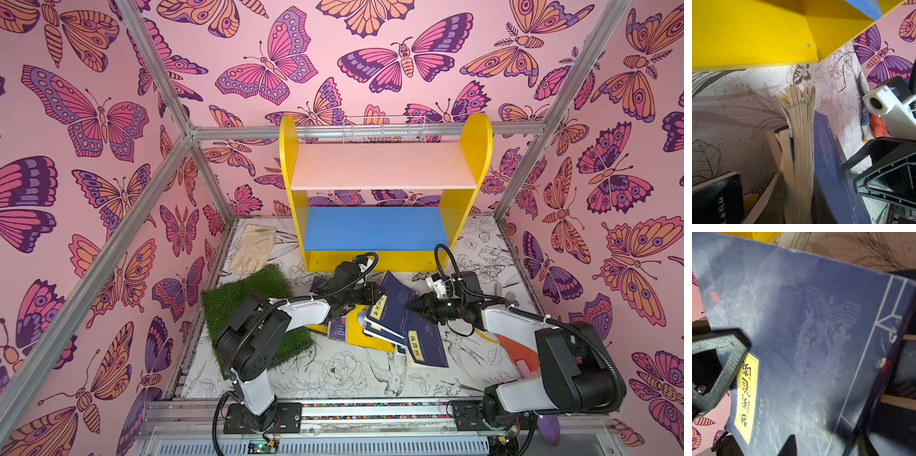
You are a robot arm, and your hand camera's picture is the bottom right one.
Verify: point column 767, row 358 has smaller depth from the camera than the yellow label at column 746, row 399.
Yes.
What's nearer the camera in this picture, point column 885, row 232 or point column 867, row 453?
Point column 867, row 453.
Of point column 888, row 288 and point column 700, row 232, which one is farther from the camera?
Point column 700, row 232.
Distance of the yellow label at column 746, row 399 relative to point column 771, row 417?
35 mm.
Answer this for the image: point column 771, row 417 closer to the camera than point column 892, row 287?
No.
